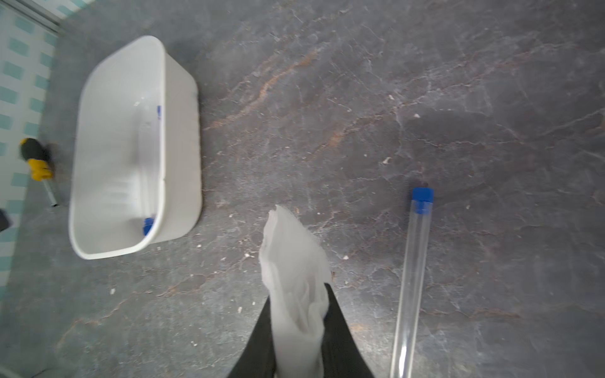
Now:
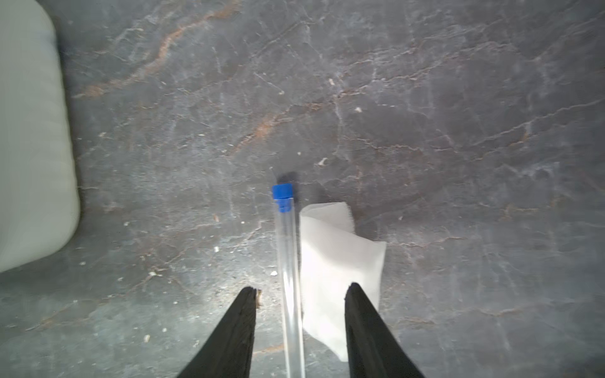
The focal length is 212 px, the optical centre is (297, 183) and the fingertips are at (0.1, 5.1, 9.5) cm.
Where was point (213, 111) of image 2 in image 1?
[296, 129]
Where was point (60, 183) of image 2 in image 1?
[192, 186]
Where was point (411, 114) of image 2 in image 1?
[468, 114]
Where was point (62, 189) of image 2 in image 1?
[193, 190]
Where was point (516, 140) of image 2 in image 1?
[593, 126]
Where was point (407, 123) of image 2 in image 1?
[466, 122]
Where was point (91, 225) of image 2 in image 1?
[207, 217]
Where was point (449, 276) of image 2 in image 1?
[532, 266]
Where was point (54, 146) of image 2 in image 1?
[192, 160]
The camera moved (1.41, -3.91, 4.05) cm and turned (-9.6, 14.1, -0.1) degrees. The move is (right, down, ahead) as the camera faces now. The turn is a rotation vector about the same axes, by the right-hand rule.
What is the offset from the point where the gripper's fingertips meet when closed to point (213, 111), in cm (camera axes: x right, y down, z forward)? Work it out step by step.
Match in image 1: (296, 129)
Lens distortion: small
Corrected for the turn = (296, 129) rotated by (9.6, -14.1, 0.1) degrees = (241, 86)
Parallax in x = 241 - 213 = 28 px
Pixels from centre = 241 - 297 = -56 px
Depth = (focal length * move right - pixels from centre * move ahead) / parallax = (212 * 1.41 - (-56) * 4.05) / 28 = (298.92 - (-226.8)) / 28 = 525.72 / 28 = 18.8 cm
Right of the camera: about -7.4 cm
Down from the camera: about -5.9 cm
Offset = (right, down, depth) - fingertips = (-7.4, -5.9, 18.8) - (0.1, 5.1, 9.5) = (-7.5, -11.0, 9.3) cm
Between the fingers? no
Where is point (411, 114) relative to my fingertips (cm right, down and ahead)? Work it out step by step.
Match in image 1: (468, 114)
Lens distortion: small
Corrected for the turn = (468, 114) rotated by (9.6, -14.1, 0.1) degrees = (403, 86)
Parallax in y = 86 - 114 = -28 px
Pixels from centre = 86 - 183 = -97 px
Depth = (focal length * move down - pixels from centre * move ahead) / parallax = (212 * (-3.91) - (-97) * 4.05) / (-28) = (-828.92 - (-392.85)) / (-28) = -436.07 / (-28) = 15.6 cm
Right of the camera: about 8.4 cm
Down from the camera: about -4.7 cm
Offset = (right, down, depth) - fingertips = (8.4, -4.7, 15.6) - (0.1, 5.1, 9.5) = (8.3, -9.8, 6.1) cm
Between the fingers? no
